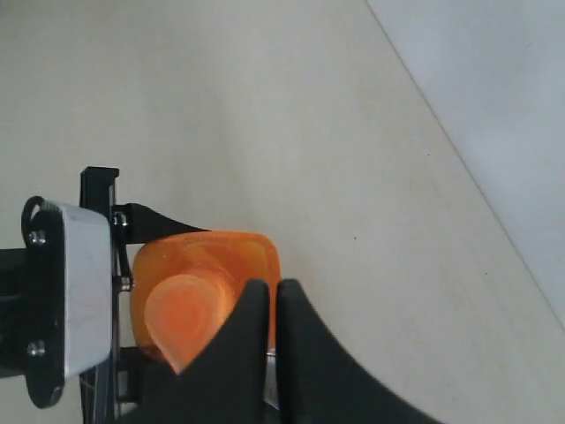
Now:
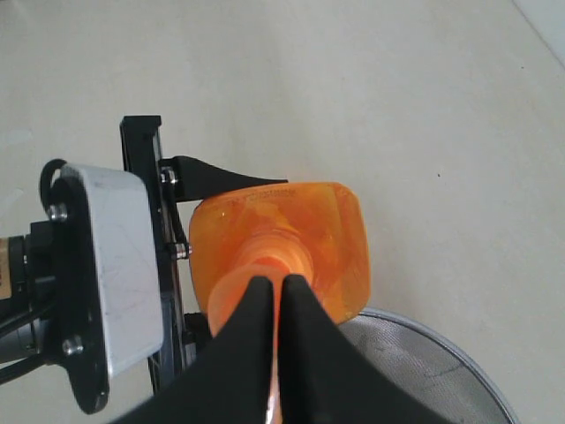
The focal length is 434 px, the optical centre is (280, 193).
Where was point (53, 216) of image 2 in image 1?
[34, 240]
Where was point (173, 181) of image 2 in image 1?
[124, 224]
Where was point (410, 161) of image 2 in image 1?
[332, 221]
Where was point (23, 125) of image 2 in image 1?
out of view
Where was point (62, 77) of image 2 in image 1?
[18, 114]
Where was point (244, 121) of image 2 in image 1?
[189, 173]
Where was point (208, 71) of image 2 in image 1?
[161, 125]
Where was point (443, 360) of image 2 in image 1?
hidden
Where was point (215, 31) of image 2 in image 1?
[172, 91]
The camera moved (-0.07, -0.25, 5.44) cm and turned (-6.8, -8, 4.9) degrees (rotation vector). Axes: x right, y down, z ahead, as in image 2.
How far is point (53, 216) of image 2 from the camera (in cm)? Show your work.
Match in image 1: (34, 240)
Lens distortion: small
Without the rotation = (34, 240) rotated by (6.8, 8, -4.9) degrees = (113, 204)
Shift in x = 113 - 53 = 60 px
Pixels from centre = 113 - 280 = -167 px
Depth = (focal length × move right - pixels from centre × move ahead) / shift = (434 × (-0.07) - (-167) × 5.44) / 60 = (-30.38 - (-908.48)) / 60 = 878.1 / 60 = 14.6 cm
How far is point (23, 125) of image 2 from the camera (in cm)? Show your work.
Match in image 1: out of view, so can't triangulate
Depth ≈ 48.3 cm
